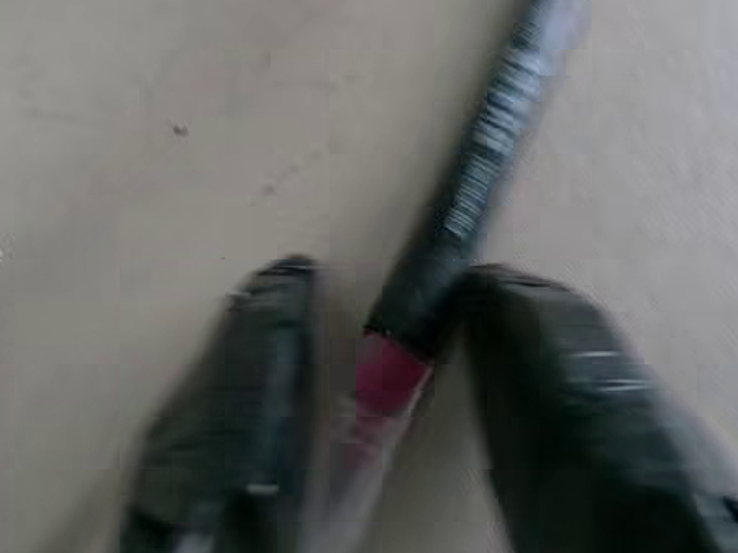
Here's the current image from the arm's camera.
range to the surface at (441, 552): 9 cm.
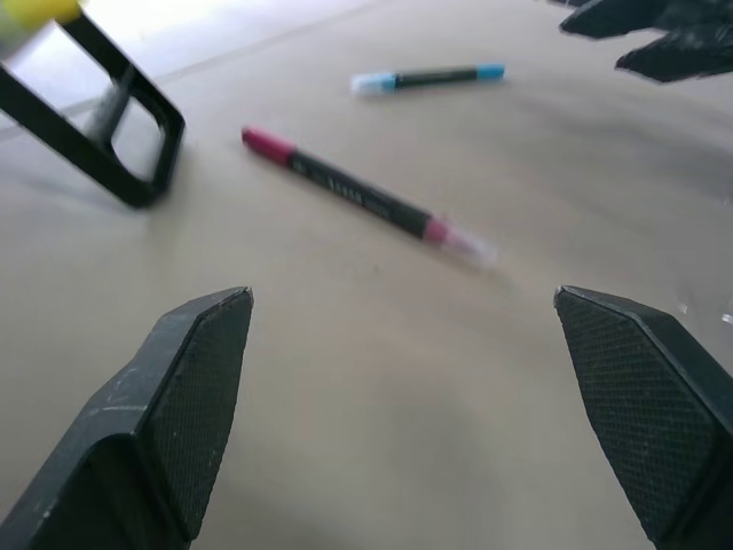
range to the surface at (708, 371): 6 cm.
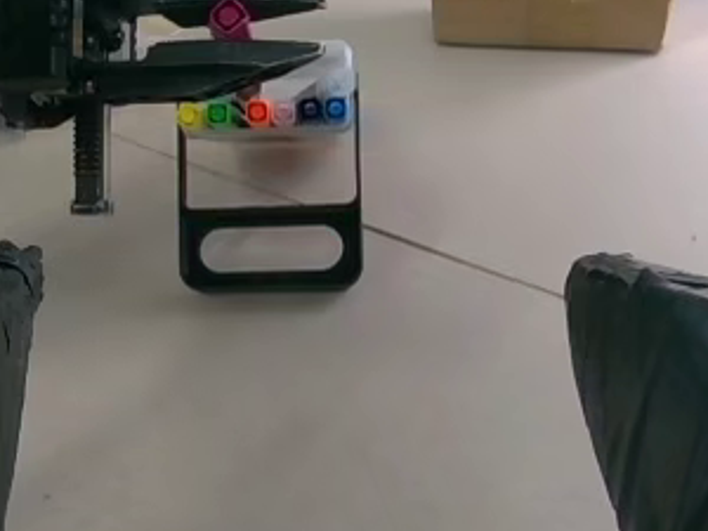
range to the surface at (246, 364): 35 cm.
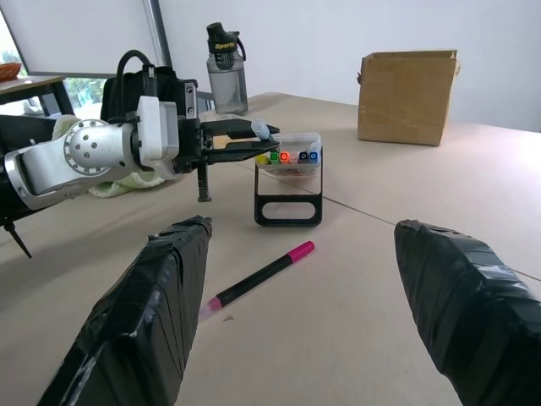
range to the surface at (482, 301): 6 cm.
